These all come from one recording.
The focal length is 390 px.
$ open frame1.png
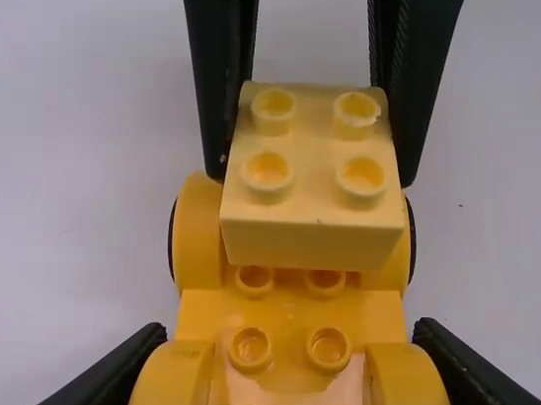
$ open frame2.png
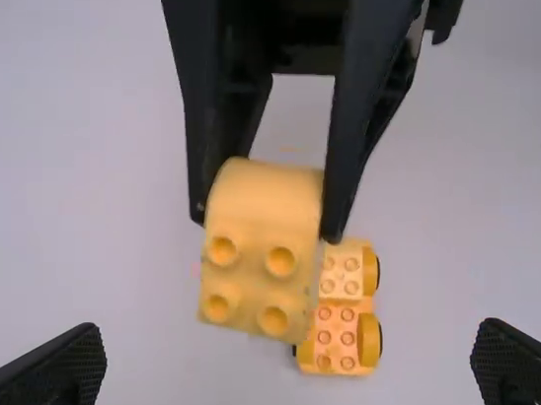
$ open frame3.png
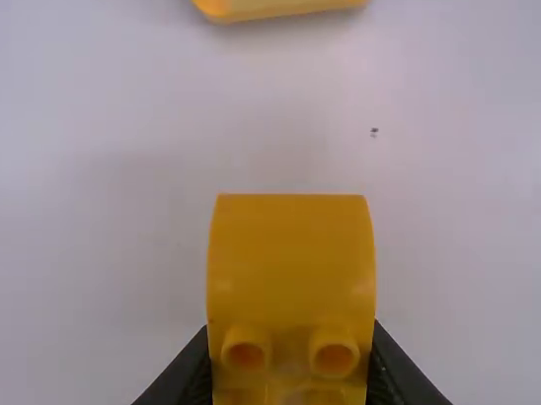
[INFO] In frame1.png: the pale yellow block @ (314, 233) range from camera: 6.9 centimetres
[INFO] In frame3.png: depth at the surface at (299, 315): 7.2 centimetres
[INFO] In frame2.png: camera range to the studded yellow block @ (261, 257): 10.2 centimetres
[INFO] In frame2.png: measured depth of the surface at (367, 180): 33.1 centimetres
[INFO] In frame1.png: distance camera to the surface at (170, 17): 21.4 centimetres
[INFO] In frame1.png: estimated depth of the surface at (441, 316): 10.5 centimetres
